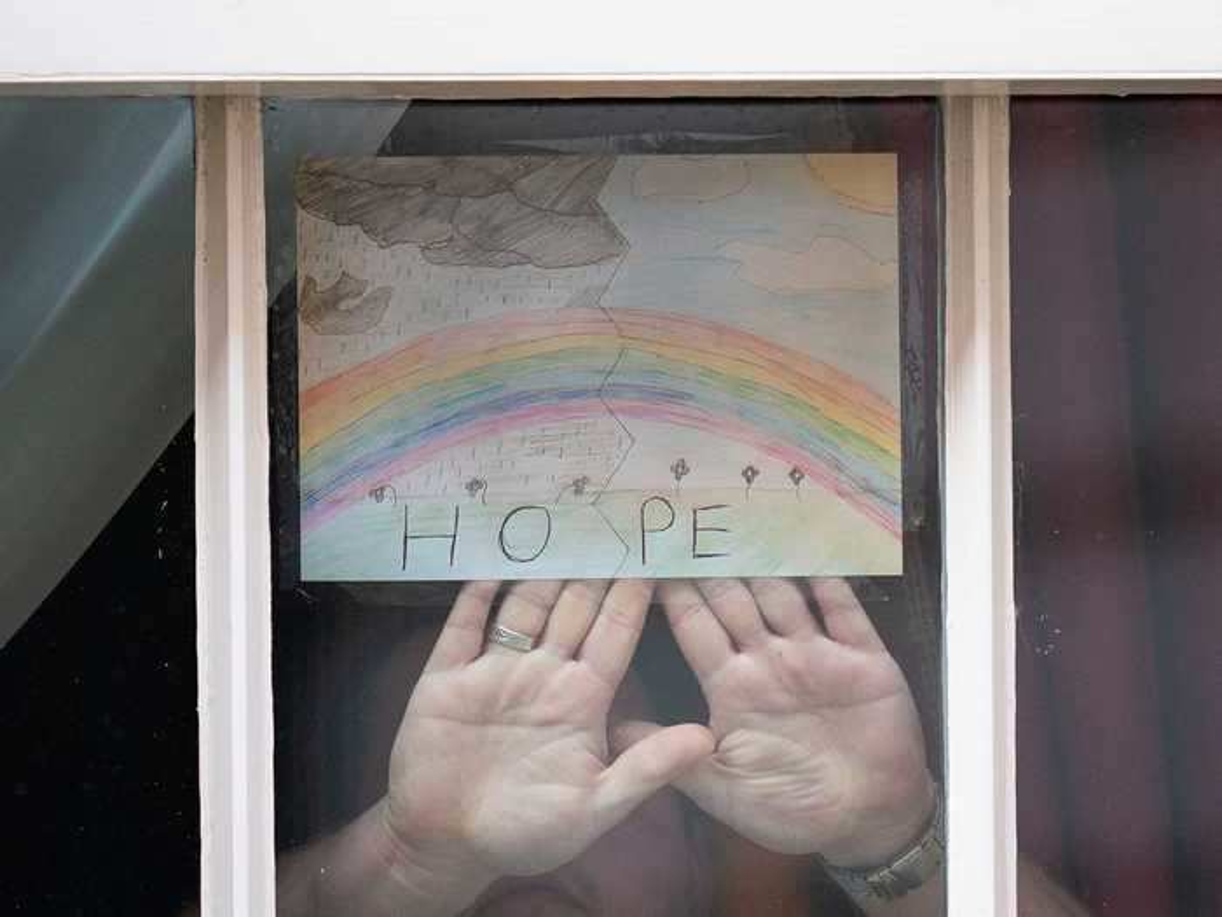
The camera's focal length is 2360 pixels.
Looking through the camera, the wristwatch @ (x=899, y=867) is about 45.9 inches away.
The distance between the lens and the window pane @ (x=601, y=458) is 45.4 inches.
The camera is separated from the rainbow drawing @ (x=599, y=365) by 45.4 inches.
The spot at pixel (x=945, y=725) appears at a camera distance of 45.8 inches.
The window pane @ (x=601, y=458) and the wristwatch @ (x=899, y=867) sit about 9.9 inches from each other.
